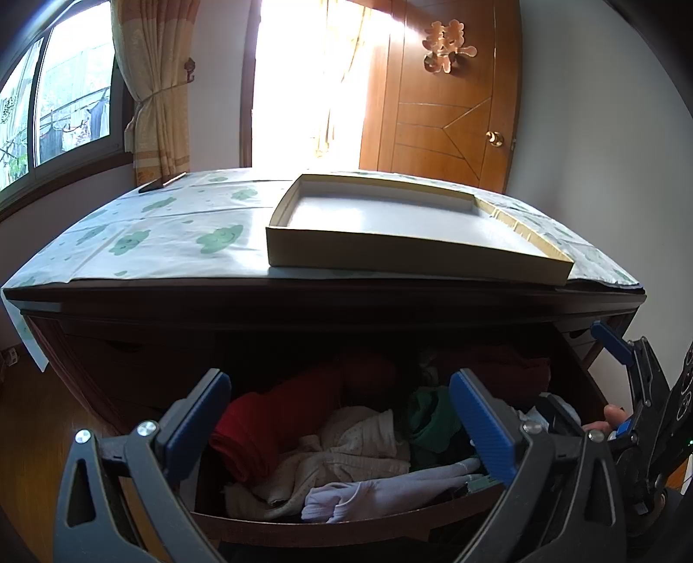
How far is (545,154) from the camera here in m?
0.63

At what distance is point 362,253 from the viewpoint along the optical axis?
0.624 ft

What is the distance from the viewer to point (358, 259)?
0.631ft

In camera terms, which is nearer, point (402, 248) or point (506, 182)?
point (402, 248)

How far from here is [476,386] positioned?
8.6 cm

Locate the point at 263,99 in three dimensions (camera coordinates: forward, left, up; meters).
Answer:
(2.078, 0.775, 2.023)

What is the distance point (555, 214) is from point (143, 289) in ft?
3.63

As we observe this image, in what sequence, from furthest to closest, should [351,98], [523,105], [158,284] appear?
[351,98], [523,105], [158,284]

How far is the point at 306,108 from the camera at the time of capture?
90.65 inches

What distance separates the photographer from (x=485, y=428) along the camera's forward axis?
70mm

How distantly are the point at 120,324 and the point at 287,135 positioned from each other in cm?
287.0

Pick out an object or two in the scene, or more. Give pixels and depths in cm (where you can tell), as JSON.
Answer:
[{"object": "open drawer", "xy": [329, 526]}, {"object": "wooden door", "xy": [451, 95], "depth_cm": 80.3}, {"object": "red garment", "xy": [256, 429]}, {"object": "underwear", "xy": [347, 442]}, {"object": "shallow cardboard tray", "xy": [390, 256], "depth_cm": 19.1}]

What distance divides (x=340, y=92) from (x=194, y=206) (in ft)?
9.50

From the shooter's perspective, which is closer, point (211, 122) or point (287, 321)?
point (287, 321)

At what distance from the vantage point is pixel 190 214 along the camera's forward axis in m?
0.30

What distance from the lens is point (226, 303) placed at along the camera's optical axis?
18.7 cm

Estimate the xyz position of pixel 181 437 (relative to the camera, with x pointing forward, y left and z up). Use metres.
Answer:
(0.061, 0.048, -0.042)

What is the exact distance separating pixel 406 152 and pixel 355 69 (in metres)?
2.07
